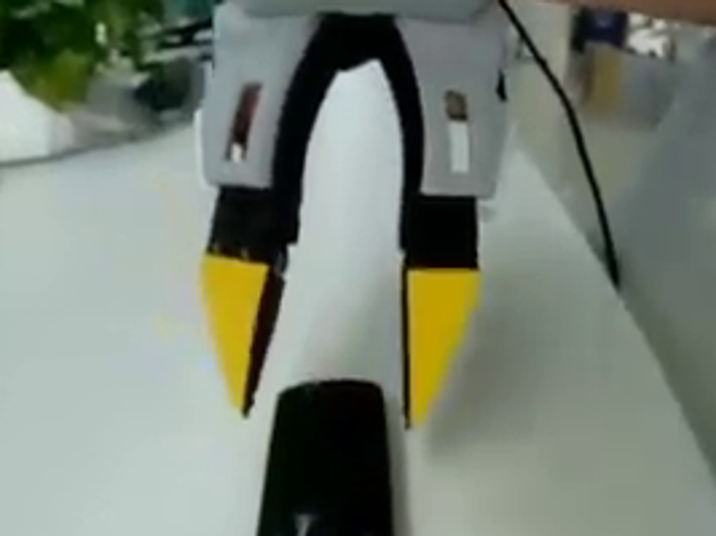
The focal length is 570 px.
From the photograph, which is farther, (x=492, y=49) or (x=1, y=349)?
(x=1, y=349)

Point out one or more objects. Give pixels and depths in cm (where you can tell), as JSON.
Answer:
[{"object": "thin cable", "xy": [569, 111]}, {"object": "potted plant", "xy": [44, 20], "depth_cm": 52.8}]

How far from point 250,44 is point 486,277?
0.171m

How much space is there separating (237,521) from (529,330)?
150 millimetres

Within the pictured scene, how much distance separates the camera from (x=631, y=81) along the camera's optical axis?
311.3 centimetres

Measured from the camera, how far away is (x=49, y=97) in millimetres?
583

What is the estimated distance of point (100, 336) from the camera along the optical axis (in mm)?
247

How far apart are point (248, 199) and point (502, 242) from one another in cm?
19.8

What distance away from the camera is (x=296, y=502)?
0.461ft

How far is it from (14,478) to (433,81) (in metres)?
0.193

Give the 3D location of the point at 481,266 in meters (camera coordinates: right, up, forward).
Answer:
(0.065, 0.002, 0.299)

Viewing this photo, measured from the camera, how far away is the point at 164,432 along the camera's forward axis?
0.187 metres

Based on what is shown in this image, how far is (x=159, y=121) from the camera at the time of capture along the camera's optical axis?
0.643m

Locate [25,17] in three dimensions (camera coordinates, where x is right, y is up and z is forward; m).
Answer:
(-0.355, 0.304, 0.516)

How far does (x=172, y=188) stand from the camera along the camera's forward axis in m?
0.444

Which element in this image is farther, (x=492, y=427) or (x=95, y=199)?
(x=95, y=199)

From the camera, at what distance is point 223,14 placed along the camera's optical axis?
169mm

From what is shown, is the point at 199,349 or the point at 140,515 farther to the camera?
the point at 199,349
